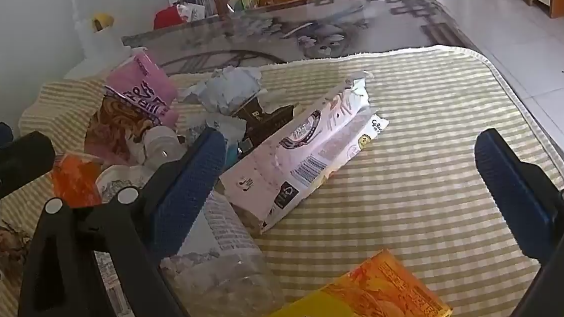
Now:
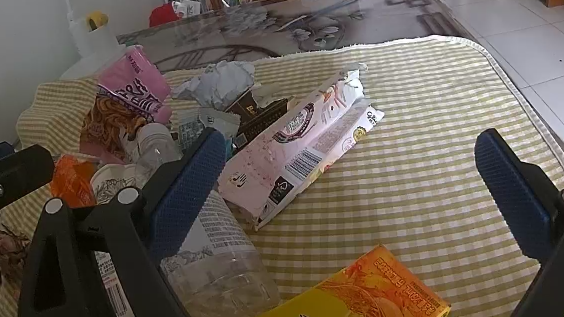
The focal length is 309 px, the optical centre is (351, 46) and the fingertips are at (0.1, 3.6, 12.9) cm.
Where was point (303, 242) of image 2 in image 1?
[308, 246]
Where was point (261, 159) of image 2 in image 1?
[268, 164]
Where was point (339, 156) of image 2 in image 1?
[344, 163]
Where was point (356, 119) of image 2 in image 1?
[361, 127]
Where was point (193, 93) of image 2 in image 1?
[199, 97]
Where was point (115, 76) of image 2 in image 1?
[123, 78]
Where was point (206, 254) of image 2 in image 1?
[213, 256]
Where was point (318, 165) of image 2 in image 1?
[323, 171]
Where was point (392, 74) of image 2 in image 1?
[397, 83]
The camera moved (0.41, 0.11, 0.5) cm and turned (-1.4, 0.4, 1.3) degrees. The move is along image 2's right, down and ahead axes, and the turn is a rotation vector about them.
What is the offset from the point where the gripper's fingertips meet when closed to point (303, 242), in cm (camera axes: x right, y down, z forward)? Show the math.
In image 1: (308, 246)
Lens distortion: too large to triangulate
Estimated depth ≈ 18.3 cm
Right of the camera ≈ -3.3 cm
Down from the camera ≈ 13.7 cm
From the fingertips = (right, down, depth) - fingertips = (-3.3, 13.7, 18.3) - (0.1, 3.6, 12.9) = (-3.4, 10.1, 5.4) cm
Between the fingers? no
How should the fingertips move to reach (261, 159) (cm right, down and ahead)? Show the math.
In image 1: (268, 164)
Lens distortion: too large to triangulate
Estimated depth ≈ 21.6 cm
Right of the camera ≈ -6.8 cm
Down from the camera ≈ 8.5 cm
From the fingertips = (right, down, depth) - fingertips = (-6.8, 8.5, 21.6) - (0.1, 3.6, 12.9) = (-6.9, 4.9, 8.7) cm
Between the fingers? no
